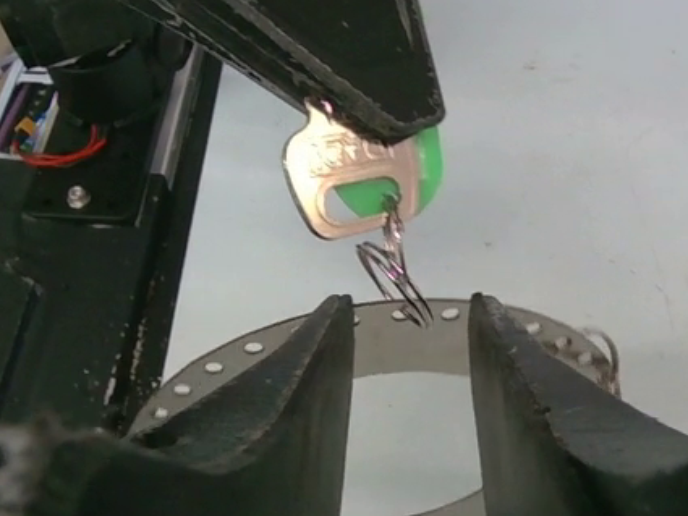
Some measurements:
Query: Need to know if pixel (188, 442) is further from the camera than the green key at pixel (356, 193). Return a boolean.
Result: false
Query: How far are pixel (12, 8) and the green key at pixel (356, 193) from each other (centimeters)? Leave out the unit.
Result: 33.5
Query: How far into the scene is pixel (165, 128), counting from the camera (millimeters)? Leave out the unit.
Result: 500
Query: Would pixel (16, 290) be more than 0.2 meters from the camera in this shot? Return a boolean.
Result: true
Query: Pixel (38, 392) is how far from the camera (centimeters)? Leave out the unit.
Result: 40.7
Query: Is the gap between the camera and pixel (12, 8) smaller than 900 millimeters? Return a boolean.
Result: true
